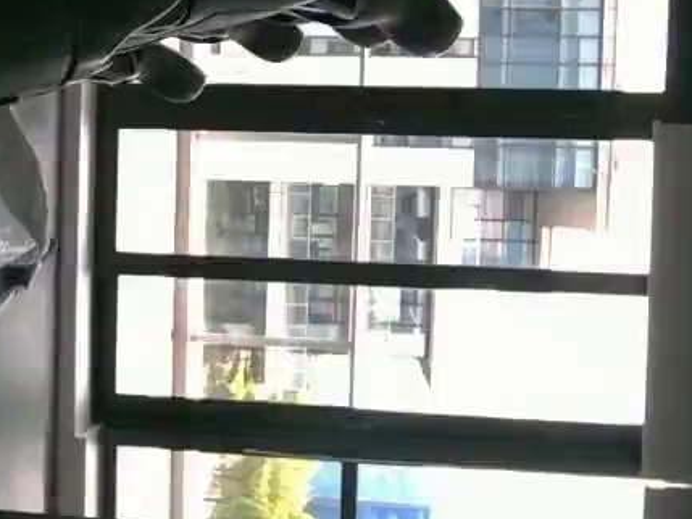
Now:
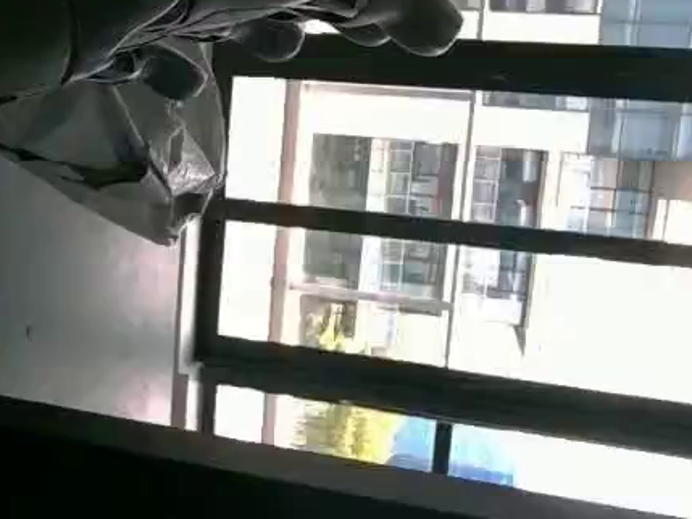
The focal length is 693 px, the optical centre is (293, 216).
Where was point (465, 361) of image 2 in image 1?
[374, 398]
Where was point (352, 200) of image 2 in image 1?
[253, 245]
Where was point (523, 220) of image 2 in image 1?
[420, 254]
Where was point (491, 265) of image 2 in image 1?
[393, 300]
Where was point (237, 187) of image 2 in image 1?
[130, 241]
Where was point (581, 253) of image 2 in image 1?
[473, 285]
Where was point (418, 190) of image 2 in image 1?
[319, 231]
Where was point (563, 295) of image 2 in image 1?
[462, 326]
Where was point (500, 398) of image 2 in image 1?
[406, 434]
